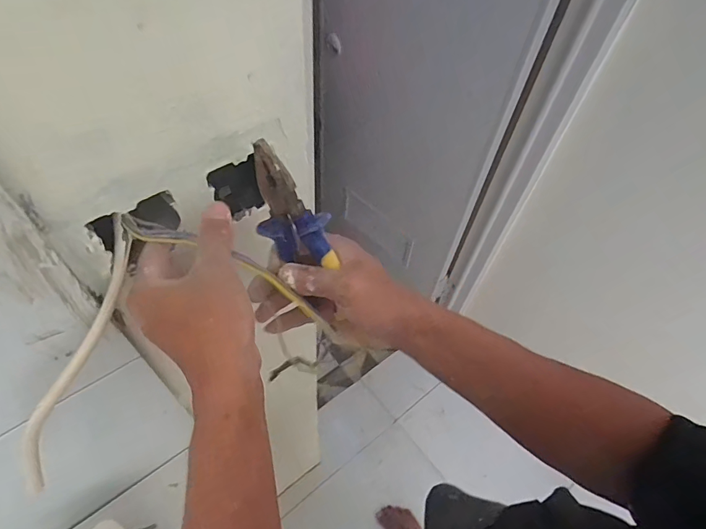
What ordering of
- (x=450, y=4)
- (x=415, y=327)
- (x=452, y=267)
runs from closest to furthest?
(x=415, y=327) → (x=450, y=4) → (x=452, y=267)

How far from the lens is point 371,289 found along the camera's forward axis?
0.318 meters

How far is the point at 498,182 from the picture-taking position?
1040mm

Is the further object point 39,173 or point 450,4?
point 450,4

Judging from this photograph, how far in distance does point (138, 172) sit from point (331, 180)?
1.248m

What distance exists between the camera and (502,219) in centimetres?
109.9

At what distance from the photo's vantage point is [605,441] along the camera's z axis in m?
0.344

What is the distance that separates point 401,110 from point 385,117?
0.070 meters

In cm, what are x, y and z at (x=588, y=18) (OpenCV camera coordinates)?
(39.4, -41.4, 70.8)

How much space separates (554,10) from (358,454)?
54.90 inches

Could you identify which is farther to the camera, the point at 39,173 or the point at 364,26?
the point at 364,26

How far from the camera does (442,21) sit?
37.15 inches

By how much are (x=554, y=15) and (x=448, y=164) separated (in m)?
0.449

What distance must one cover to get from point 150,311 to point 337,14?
1.102 meters

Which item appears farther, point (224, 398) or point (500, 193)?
point (500, 193)

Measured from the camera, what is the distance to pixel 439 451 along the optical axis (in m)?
1.373

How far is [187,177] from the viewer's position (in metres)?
0.306

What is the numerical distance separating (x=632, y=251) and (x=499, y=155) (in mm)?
370

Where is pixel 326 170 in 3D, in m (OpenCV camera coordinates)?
(-0.097, -0.337, 1.494)

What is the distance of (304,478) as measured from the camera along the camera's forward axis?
1.245m

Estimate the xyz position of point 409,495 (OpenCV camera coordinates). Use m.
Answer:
(0.191, 0.781, 1.401)

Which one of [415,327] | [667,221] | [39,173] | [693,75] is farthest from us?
[667,221]

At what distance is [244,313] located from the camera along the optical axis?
273 millimetres
